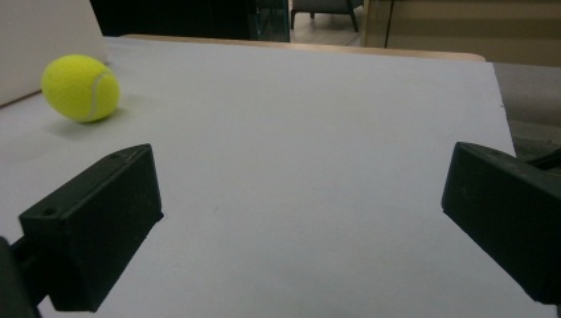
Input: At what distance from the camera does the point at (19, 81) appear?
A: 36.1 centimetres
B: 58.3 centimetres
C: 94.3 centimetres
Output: A
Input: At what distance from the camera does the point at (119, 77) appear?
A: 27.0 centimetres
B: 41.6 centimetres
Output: B
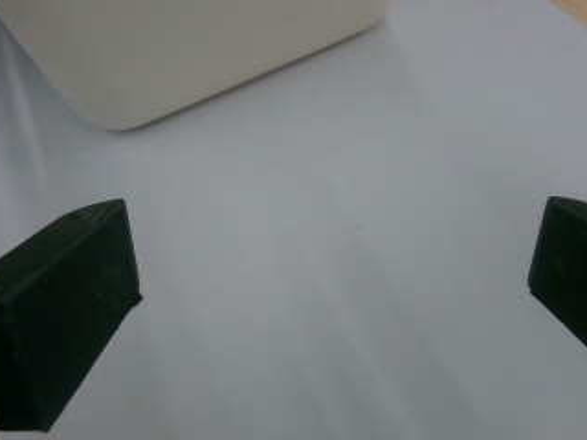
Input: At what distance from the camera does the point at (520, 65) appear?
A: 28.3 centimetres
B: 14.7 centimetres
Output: A
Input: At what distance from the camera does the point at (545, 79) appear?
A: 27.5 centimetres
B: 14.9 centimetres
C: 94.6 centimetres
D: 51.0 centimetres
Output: A
